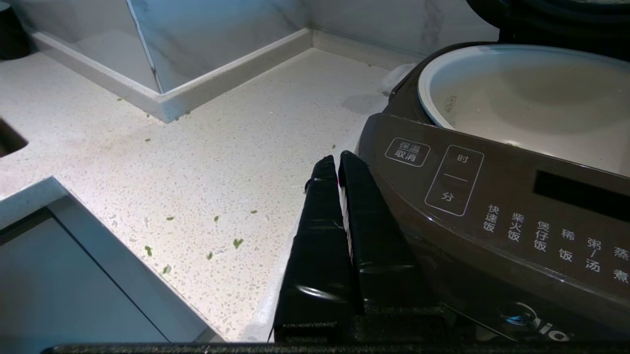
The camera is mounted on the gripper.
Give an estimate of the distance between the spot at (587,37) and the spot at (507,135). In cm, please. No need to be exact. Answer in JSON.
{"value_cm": 13}
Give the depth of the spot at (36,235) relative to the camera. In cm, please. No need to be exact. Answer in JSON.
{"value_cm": 48}
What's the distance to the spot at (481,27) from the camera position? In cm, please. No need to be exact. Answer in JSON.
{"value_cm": 56}
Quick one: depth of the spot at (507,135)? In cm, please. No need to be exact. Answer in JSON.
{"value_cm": 41}
